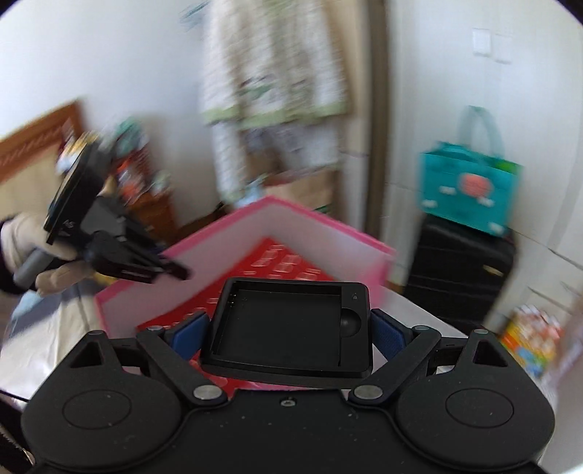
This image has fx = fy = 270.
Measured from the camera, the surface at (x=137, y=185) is 106.0 cm away.
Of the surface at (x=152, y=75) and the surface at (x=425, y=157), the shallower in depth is the surface at (x=425, y=157).
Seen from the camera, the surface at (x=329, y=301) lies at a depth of 13.3 cm.
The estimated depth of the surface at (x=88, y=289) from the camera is 77.0 cm.
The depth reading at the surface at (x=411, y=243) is 108.5 cm.
